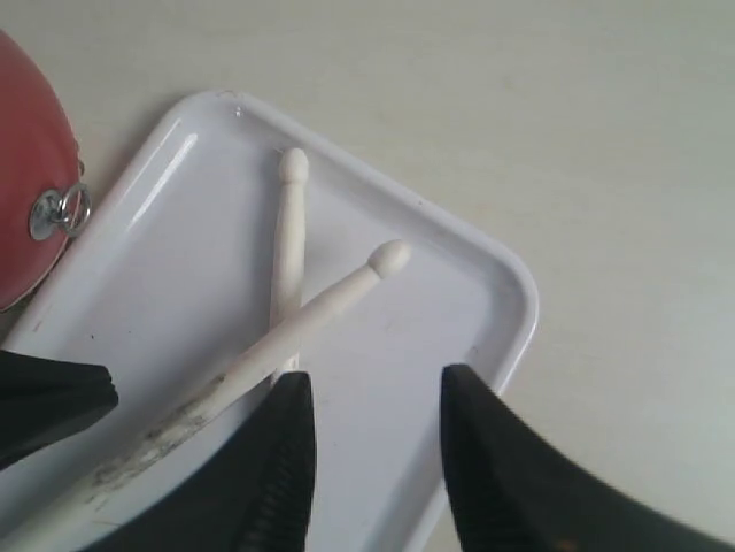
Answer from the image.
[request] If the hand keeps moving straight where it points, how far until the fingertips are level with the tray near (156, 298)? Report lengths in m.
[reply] 0.137 m from the fingertips.
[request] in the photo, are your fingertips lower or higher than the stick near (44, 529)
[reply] The fingertips are higher in the photo.
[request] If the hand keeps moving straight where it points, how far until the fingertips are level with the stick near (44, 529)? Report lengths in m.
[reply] 0.086 m from the fingertips.
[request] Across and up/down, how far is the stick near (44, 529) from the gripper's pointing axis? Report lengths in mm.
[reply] Go 137 mm left and 123 mm down.
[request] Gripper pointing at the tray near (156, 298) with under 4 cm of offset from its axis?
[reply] no
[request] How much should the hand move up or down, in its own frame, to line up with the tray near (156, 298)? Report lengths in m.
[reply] It's 0.039 m down in the gripper's frame.
